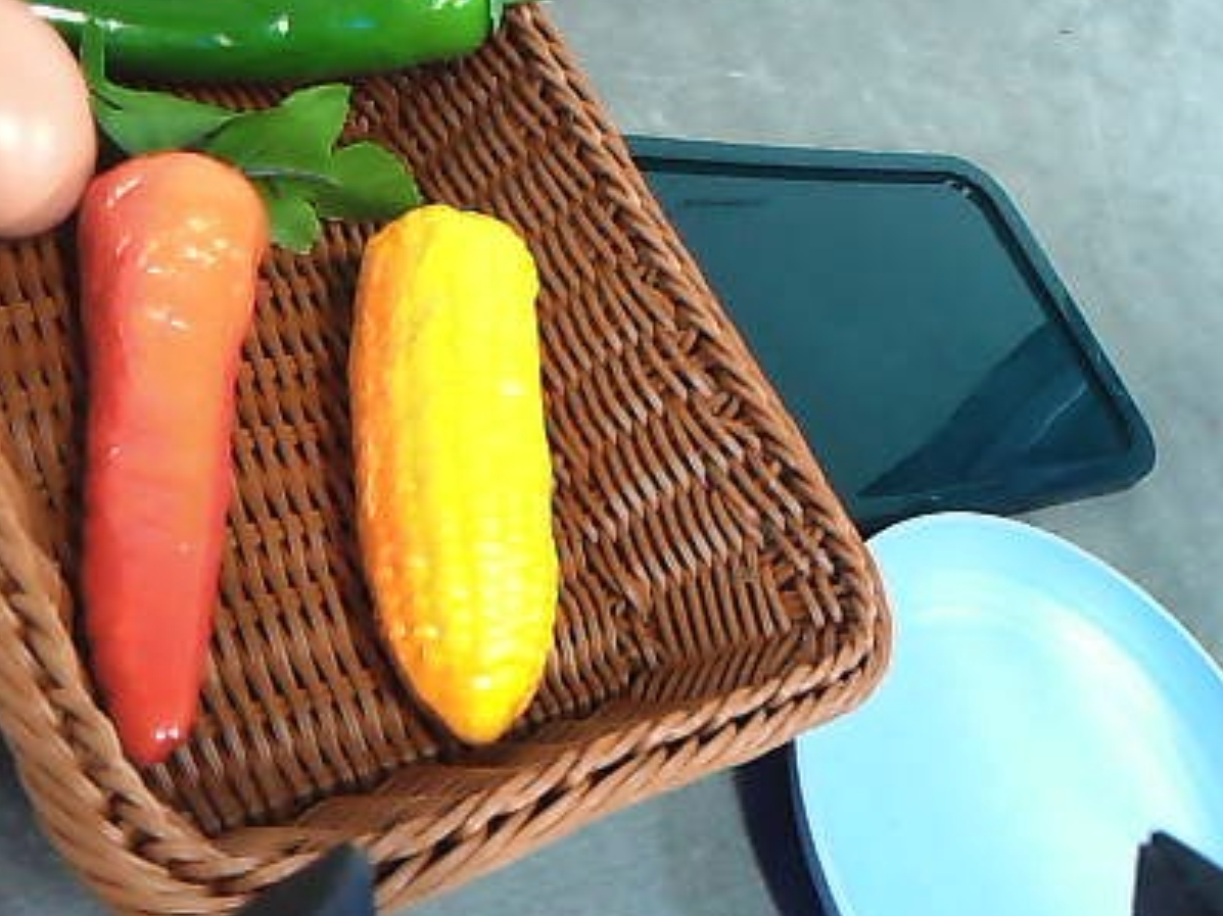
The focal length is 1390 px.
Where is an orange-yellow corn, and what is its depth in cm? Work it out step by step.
Pixel: (452, 464)
Opposite edges: (356, 481), (548, 468)
Apparent span = √((548 - 356)² + (481 - 468)²) = 192 px
Physical span ≈ 4.3 cm
Depth = focal length × physical span / apparent span = 1390 × 4.3 / 192 = 31.1 cm
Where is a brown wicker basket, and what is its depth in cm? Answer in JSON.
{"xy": [724, 626], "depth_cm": 35.8}
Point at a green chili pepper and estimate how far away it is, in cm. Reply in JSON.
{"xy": [400, 4], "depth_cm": 37.4}
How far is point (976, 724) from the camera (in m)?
0.43
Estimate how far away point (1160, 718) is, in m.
0.48
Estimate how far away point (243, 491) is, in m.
0.33
